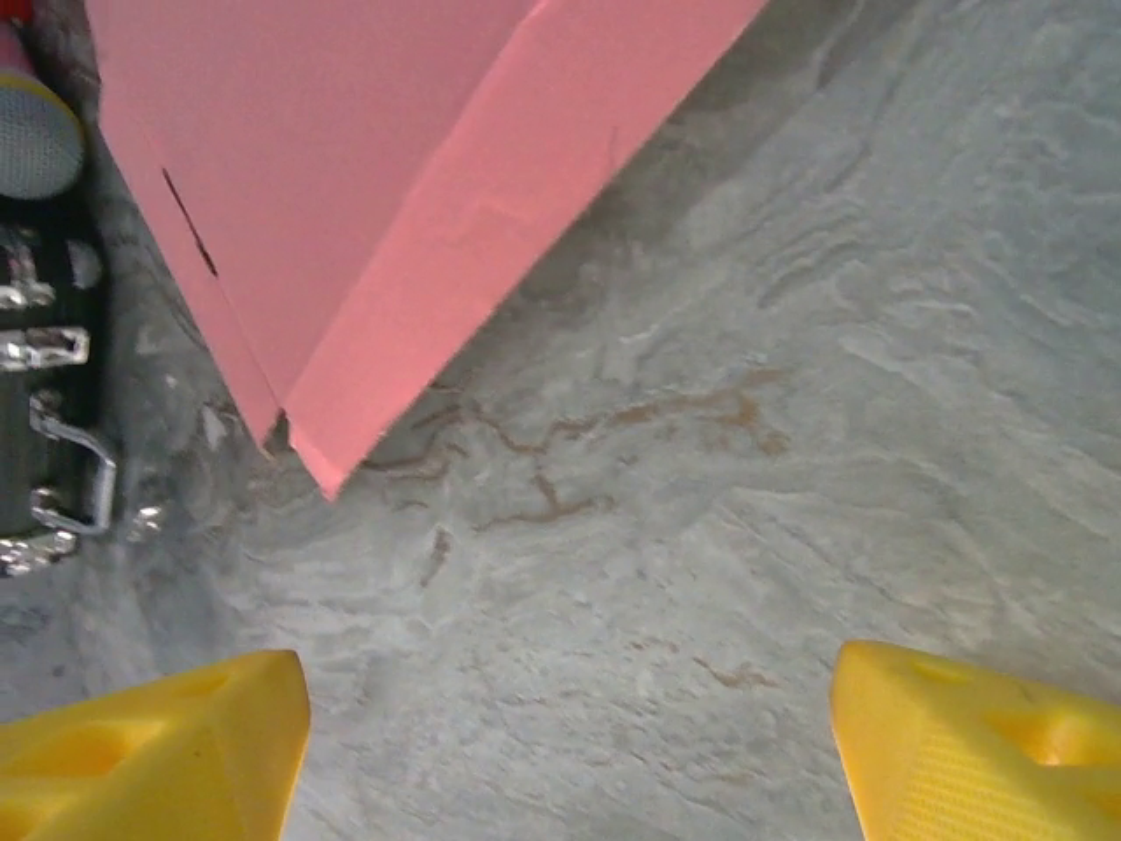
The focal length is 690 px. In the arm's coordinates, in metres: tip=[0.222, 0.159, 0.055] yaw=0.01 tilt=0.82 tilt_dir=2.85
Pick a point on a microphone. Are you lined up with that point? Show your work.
Microphone: at (41, 130)
Where the gripper would land, going straight down: (730, 583)
Gap right in the image ≈ -0.324 m
Gap up in the image ≈ 0.118 m
Image right, in the arm's axes = (cos(yaw), sin(yaw)) = (cos(0.01), sin(0.01)) = (1.000, 0.010)
Image up, in the arm's axes = (-sin(yaw), cos(yaw)) = (-0.010, 1.000)
Move = gap right × image right + gap up × image up = -0.324 × (1.000, 0.010) + 0.118 × (-0.010, 1.000) = (-0.325, 0.115) m
Target = tip + move = (0.222, 0.159) + (-0.325, 0.115) = (-0.103, 0.274) m
Length of the move = √((-0.325)² + 0.115²) = 0.345 m
Lined up (within 0.02 m)? 0.345 ≥ 0.02, so no
